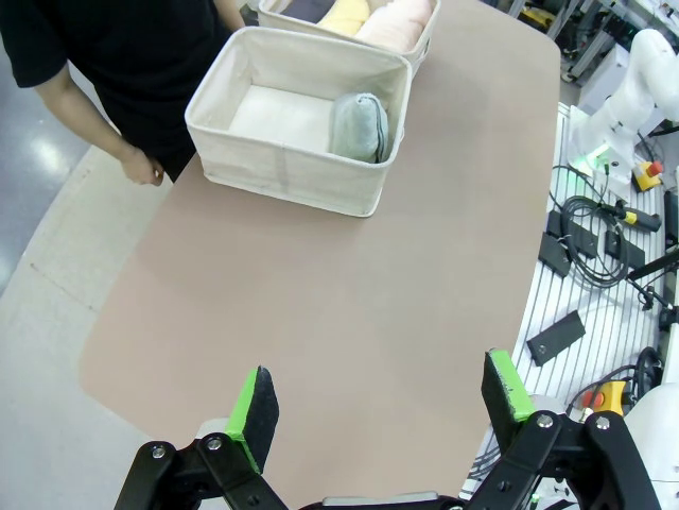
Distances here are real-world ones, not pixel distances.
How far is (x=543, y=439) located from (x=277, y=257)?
49.8 centimetres

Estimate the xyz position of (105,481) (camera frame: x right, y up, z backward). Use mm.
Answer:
(-904, -863, -1118)

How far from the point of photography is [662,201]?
86.5 centimetres

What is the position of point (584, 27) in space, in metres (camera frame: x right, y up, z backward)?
(1.659, 1.566, -1.870)

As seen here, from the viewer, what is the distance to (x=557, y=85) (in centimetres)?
75.1

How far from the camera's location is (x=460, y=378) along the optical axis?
1.724 ft

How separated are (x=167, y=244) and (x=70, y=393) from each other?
1183 mm

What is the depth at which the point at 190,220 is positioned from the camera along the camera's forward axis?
55.7cm

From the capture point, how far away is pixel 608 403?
2.016 ft

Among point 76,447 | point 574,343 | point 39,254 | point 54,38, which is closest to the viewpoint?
point 54,38

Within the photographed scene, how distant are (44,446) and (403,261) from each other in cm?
161.6

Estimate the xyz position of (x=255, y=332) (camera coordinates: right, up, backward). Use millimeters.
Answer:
(-115, -100, -518)

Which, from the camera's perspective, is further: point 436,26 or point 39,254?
point 39,254

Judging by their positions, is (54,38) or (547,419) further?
(54,38)

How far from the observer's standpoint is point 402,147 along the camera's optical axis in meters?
0.636

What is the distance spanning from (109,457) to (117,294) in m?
1.102

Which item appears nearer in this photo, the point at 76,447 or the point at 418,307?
the point at 418,307

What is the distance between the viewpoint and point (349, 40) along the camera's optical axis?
1.764ft

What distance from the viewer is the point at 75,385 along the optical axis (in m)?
1.217

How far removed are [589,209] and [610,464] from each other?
953mm

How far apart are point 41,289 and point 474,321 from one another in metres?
1.669

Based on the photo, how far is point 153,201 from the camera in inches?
58.43

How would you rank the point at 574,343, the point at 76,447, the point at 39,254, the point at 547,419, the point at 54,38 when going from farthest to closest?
the point at 39,254 > the point at 76,447 > the point at 574,343 > the point at 54,38 > the point at 547,419
